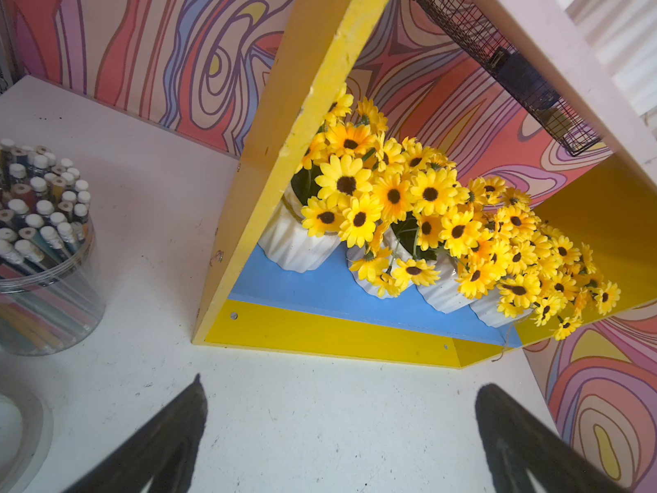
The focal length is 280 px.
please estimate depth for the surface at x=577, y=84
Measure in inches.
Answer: roughly 4.9in
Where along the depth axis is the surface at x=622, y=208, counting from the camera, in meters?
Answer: roughly 0.387m
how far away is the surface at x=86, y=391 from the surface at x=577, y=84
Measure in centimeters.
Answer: roughly 44.8cm
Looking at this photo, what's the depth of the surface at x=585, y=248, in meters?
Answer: roughly 0.343m
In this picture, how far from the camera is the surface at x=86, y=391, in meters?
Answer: roughly 0.289m
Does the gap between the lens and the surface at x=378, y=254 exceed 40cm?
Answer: no
